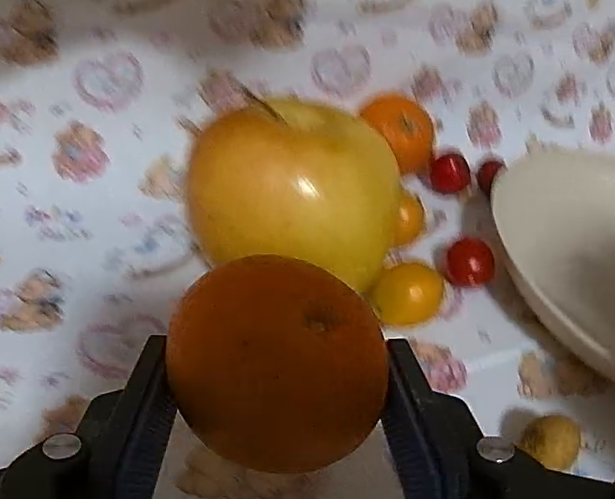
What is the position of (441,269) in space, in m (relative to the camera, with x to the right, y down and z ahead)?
(0.065, 0.010, 0.244)

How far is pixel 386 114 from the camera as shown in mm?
279

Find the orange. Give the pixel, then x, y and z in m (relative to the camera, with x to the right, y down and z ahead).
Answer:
(278,363), at (-0.005, 0.022, 0.096)

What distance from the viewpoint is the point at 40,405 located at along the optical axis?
6.47 inches

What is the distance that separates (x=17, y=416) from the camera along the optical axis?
15.8 cm

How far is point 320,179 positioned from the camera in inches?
6.97

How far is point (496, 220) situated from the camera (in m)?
0.230

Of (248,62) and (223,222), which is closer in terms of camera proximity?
(223,222)

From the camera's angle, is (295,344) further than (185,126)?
No

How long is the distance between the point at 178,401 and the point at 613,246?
0.257 metres

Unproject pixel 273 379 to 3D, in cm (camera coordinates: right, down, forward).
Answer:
(-0.6, 2.5, 9.6)

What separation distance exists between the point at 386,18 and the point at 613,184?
0.179 meters

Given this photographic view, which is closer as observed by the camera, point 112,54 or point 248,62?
point 112,54

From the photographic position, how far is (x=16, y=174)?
0.249 metres

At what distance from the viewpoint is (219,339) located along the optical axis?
0.321 ft

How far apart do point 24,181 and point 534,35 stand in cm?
33.7

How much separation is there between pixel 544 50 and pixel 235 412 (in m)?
0.337

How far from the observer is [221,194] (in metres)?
0.176
